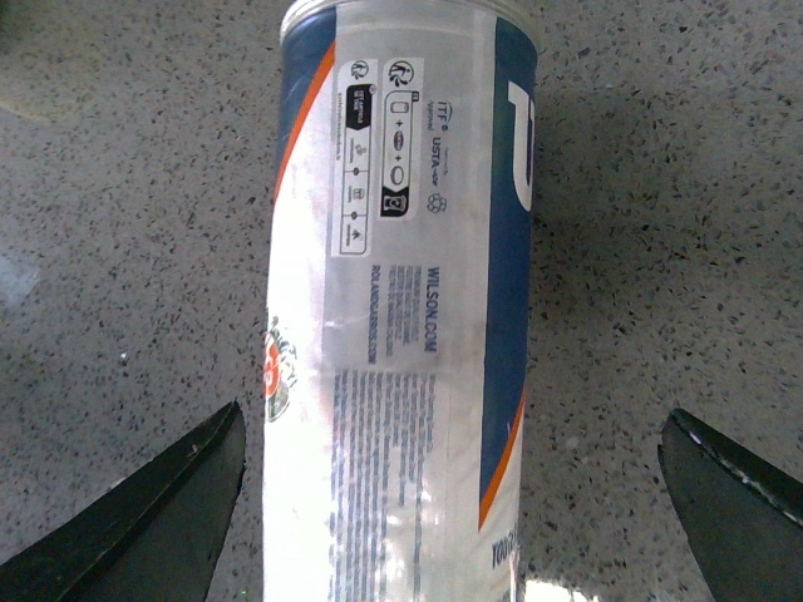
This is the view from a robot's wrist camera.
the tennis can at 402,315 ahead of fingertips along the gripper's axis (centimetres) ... 1.3
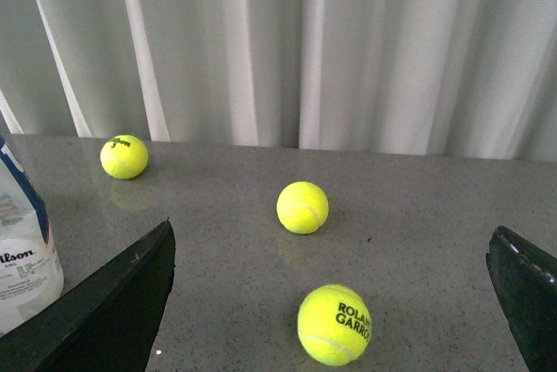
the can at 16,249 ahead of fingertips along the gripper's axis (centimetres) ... 15.9
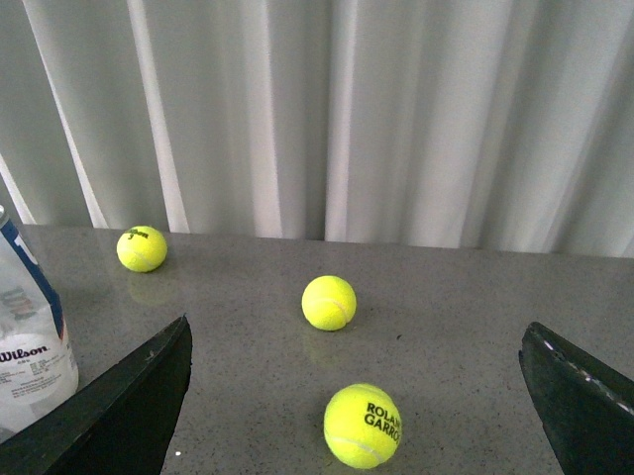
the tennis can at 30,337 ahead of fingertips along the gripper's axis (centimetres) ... 16.2
